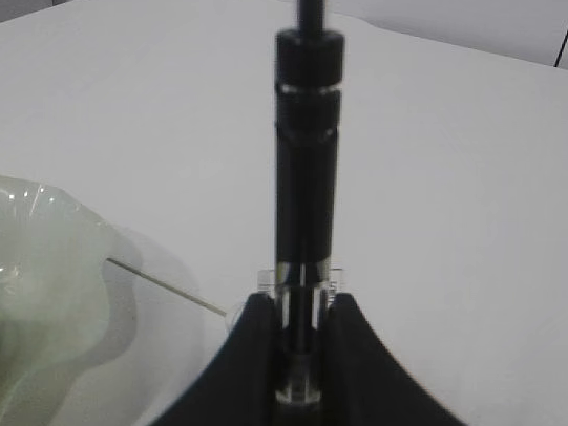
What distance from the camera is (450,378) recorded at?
0.303 meters

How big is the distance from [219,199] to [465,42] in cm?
50.4

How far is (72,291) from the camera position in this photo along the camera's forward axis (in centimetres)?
32.5

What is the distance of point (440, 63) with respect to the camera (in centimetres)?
67.2

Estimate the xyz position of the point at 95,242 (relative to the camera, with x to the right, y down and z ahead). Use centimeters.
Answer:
(-11.9, 1.9, 33.2)

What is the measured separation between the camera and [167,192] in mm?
440

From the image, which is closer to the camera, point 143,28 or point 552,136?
point 552,136

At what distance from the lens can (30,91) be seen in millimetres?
579

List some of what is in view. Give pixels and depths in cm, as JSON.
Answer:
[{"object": "pen", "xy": [304, 169], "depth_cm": 9.1}]

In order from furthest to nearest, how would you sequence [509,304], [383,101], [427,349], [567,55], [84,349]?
[567,55], [383,101], [509,304], [427,349], [84,349]

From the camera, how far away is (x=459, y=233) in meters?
0.405

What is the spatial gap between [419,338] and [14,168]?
0.370 m

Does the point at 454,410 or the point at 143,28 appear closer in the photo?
the point at 454,410

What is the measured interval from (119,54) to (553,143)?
1.717 feet

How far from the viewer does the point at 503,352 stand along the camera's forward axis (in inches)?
12.50

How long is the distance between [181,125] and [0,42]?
1.100ft

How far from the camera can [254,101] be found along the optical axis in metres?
0.576

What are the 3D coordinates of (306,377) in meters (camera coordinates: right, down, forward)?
(0.005, 0.036, 0.115)
